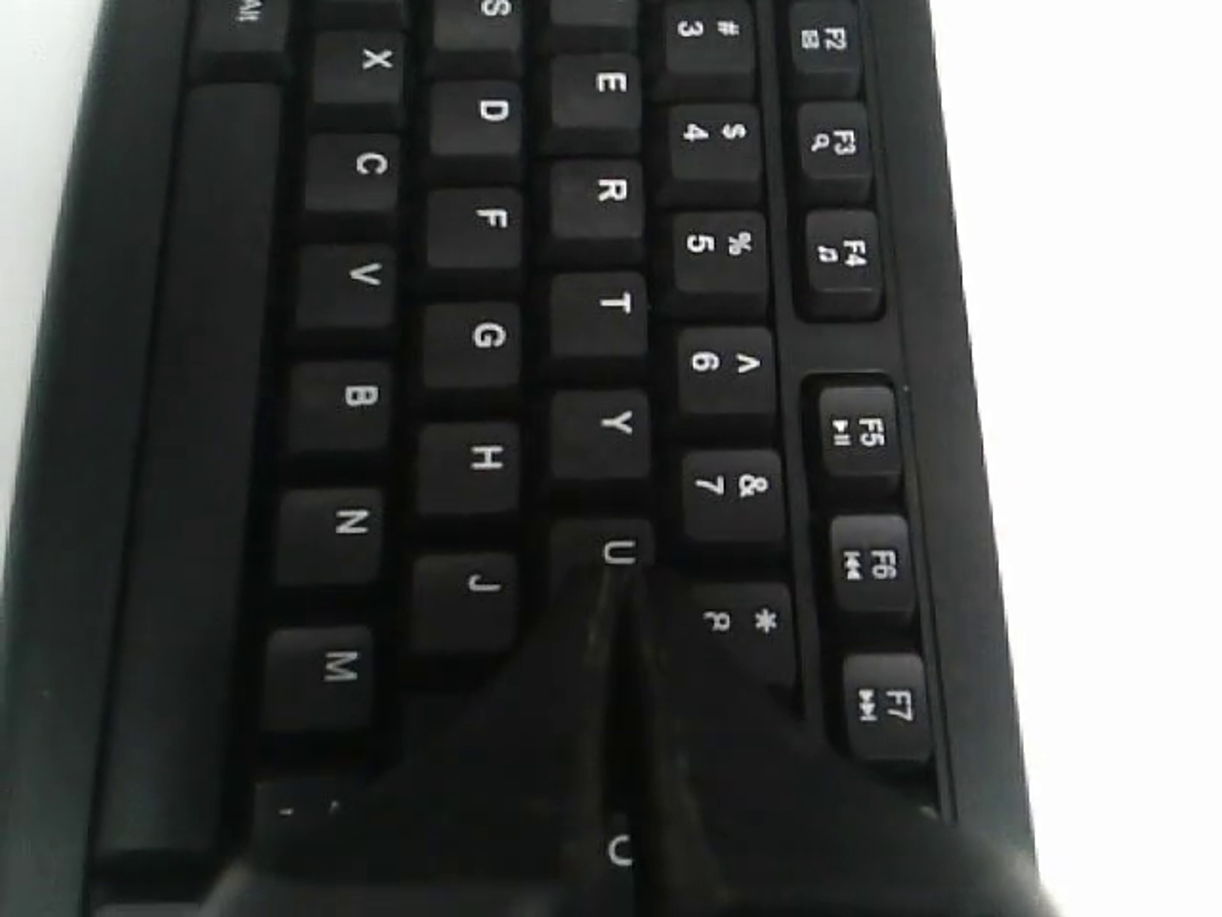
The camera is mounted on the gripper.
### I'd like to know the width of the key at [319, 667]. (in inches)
Best guess: 0.6 inches.

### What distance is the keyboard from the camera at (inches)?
It's 5.6 inches away.

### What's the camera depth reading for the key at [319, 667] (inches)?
I'd say 5.0 inches.

